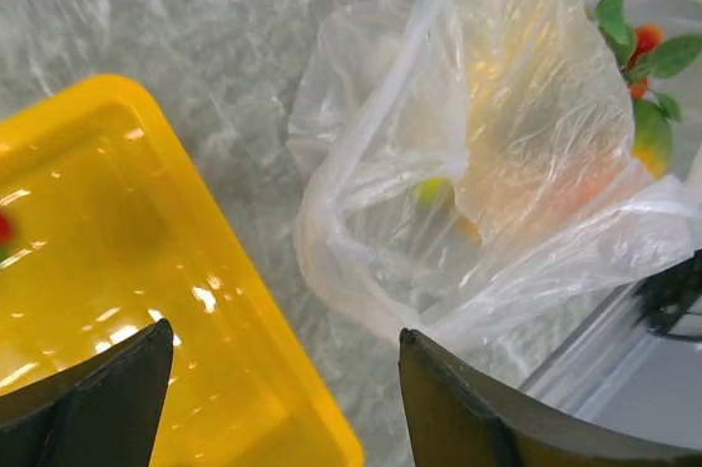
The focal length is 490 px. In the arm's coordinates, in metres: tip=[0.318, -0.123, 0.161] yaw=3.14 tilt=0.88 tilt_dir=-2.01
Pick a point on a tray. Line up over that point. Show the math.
Tray: pixel (125, 243)
Going straight down, the gripper lands at: (179, 285)
Error right in the picture ≈ -0.029 m
Error up in the picture ≈ 0.024 m
Picture right, in the arm's axes = (cos(yaw), sin(yaw)) = (cos(3.14), sin(3.14)) = (-1.000, 0.002)
Picture up, in the arm's axes = (-sin(yaw), cos(yaw)) = (-0.002, -1.000)
Move = error right × picture right + error up × picture up = -0.029 × (-1.000, 0.002) + 0.024 × (-0.002, -1.000) = (0.029, -0.024) m
Target = tip + move = (0.318, -0.123) + (0.029, -0.024) = (0.347, -0.147) m
Distance to move = √(0.029² + (-0.024)²) = 0.038 m
Lined up already (within 0.02 m)? 0.038 ≥ 0.02, so no
